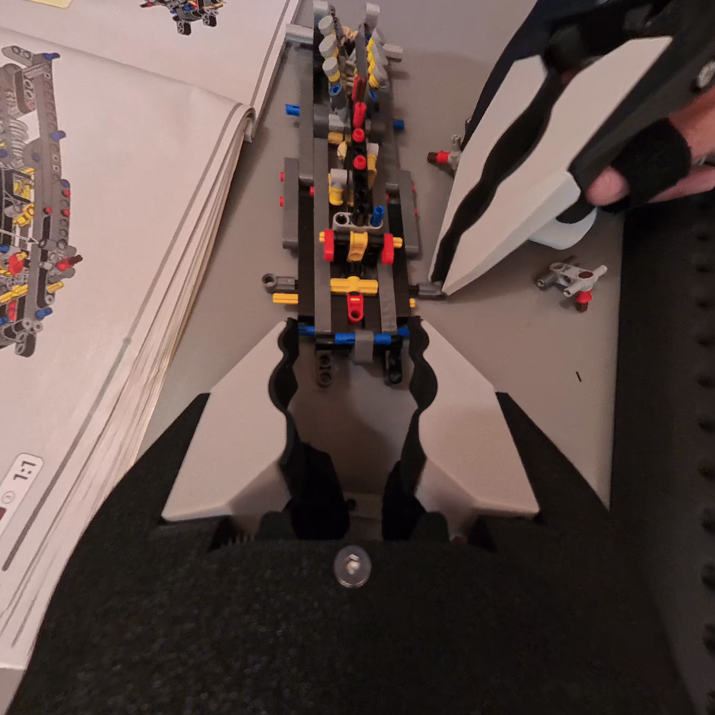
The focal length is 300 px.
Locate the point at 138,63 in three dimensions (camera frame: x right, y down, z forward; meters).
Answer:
(-0.128, -0.172, 0.176)

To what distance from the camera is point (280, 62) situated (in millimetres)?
193

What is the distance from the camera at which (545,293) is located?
0.17m

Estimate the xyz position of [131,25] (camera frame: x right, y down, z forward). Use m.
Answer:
(-0.137, -0.202, 0.182)

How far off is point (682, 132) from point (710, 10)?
0.04 m

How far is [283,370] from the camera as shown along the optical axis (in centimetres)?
10.2

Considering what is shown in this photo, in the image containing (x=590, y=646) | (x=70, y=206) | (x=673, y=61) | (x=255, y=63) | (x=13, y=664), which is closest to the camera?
(x=590, y=646)

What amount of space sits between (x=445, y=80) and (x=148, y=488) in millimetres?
279

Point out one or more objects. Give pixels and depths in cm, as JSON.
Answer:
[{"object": "long lego chassis", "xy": [348, 240], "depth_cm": 13.8}, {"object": "open instruction booklet", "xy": [116, 193], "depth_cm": 15.0}, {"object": "black studded mat", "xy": [665, 387], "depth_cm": 14.6}]

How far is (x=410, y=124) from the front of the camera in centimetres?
19.2

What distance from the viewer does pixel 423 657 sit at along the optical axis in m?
0.04

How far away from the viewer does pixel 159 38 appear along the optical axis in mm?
182

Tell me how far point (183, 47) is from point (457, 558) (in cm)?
28.6

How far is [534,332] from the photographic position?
16.5 cm

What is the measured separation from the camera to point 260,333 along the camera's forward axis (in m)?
0.15

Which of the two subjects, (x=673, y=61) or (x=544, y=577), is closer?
(x=544, y=577)

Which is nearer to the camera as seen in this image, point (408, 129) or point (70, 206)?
point (70, 206)

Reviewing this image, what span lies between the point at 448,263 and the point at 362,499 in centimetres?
12.2
